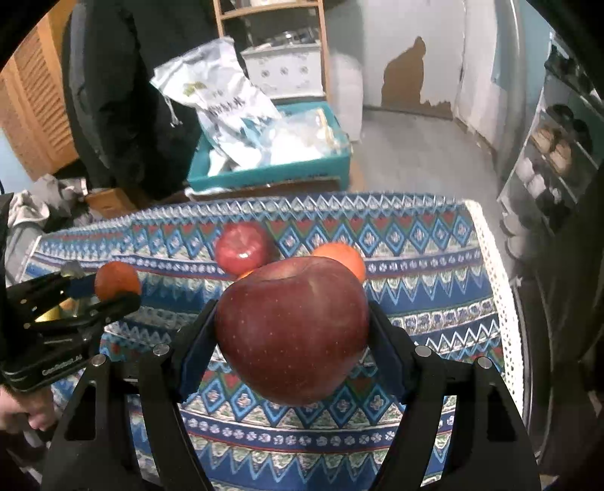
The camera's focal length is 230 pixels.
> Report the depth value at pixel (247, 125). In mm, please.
Pixel (247, 125) sits about 468 millimetres away.
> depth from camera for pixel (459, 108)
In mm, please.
Its depth is about 1100 millimetres.
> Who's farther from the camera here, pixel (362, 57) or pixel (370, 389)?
That's pixel (362, 57).
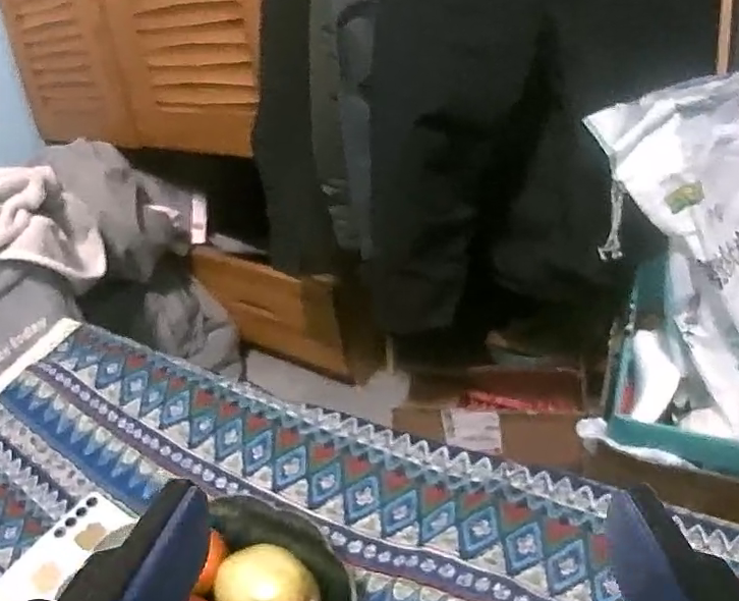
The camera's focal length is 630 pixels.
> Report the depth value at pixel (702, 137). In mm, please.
Pixel (702, 137) sits about 523 millimetres away.
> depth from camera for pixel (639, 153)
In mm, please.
Its depth is about 502 millimetres.
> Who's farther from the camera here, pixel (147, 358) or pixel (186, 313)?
That's pixel (186, 313).
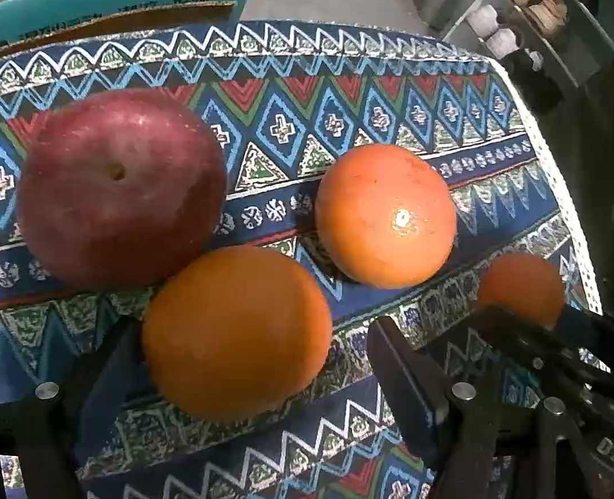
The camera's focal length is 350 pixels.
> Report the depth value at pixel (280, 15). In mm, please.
Pixel (280, 15) sits about 753 millimetres away.
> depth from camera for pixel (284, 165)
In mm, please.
Its depth is about 172 millimetres.
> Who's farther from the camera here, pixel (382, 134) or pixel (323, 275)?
That's pixel (382, 134).
